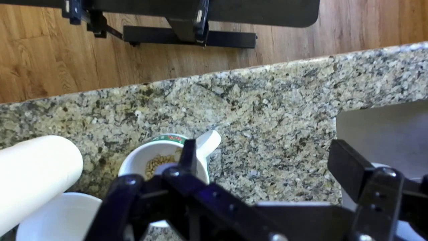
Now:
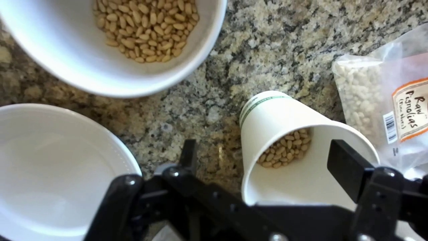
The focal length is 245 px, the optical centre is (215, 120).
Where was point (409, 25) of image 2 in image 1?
hidden
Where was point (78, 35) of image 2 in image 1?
hidden
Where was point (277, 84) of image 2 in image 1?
hidden
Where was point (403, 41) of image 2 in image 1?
hidden
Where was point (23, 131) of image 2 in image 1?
[72, 207]
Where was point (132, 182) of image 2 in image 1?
on the gripper
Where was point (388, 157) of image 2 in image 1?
out of view
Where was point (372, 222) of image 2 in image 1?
on the gripper
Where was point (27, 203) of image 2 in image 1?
out of view
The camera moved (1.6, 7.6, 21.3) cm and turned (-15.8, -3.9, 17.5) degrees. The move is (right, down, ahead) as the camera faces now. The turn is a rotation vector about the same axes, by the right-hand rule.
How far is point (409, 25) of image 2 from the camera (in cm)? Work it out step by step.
Same point in image 1: hidden, so can't triangulate
Depth by eye: about 22.8 cm
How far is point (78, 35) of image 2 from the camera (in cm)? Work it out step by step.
Same point in image 1: hidden, so can't triangulate
Depth by eye: about 17.7 cm
